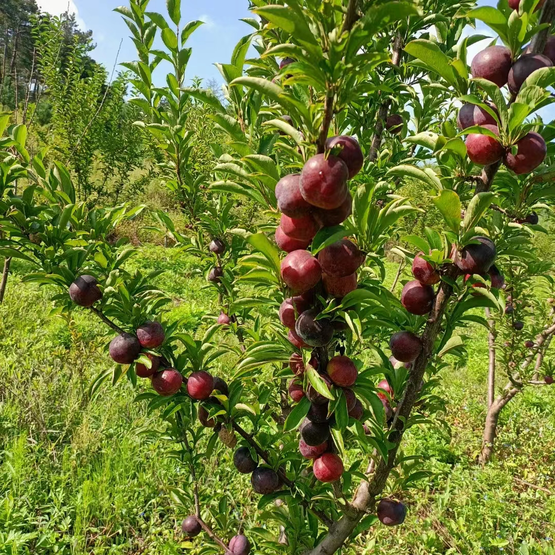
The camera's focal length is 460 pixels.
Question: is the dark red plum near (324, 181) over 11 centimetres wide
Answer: No

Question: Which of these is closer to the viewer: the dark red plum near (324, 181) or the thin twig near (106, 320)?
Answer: The dark red plum

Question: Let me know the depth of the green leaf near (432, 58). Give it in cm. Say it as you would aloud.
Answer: Fifty-two centimetres

